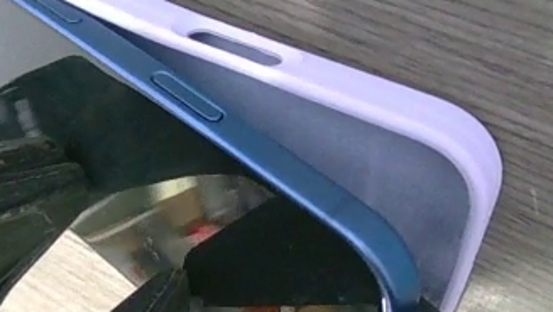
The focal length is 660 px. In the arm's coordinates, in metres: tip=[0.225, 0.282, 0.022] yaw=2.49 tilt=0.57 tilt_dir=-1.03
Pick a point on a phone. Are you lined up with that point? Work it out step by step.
Phone: at (259, 153)
Going straight down, the gripper lands at: (282, 291)
Error right in the picture ≈ 0.001 m
Error up in the picture ≈ 0.042 m
Picture right, in the arm's axes = (cos(yaw), sin(yaw)) = (cos(2.49), sin(2.49)) = (-0.795, 0.606)
Picture up, in the arm's axes = (-sin(yaw), cos(yaw)) = (-0.606, -0.795)
Move = error right × picture right + error up × picture up = 0.001 × (-0.795, 0.606) + 0.042 × (-0.606, -0.795) = (-0.026, -0.033) m
Target = tip + move = (0.225, 0.282) + (-0.026, -0.033) = (0.199, 0.249) m
Distance to move = √((-0.026)² + (-0.033)²) = 0.042 m
Lined up (within 0.02 m)? 0.042 ≥ 0.02, so no
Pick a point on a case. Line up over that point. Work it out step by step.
Case: at (327, 128)
Going straight down, the gripper lands at: (282, 291)
Error right in the picture ≈ 0.009 m
Error up in the picture ≈ 0.044 m
Picture right, in the arm's axes = (cos(yaw), sin(yaw)) = (cos(2.49), sin(2.49)) = (-0.795, 0.606)
Picture up, in the arm's axes = (-sin(yaw), cos(yaw)) = (-0.606, -0.795)
Move = error right × picture right + error up × picture up = 0.009 × (-0.795, 0.606) + 0.044 × (-0.606, -0.795) = (-0.034, -0.030) m
Target = tip + move = (0.225, 0.282) + (-0.034, -0.030) = (0.191, 0.252) m
Distance to move = √((-0.034)² + (-0.030)²) = 0.045 m
Lined up to begin with (within 0.02 m)? 0.045 ≥ 0.02, so no
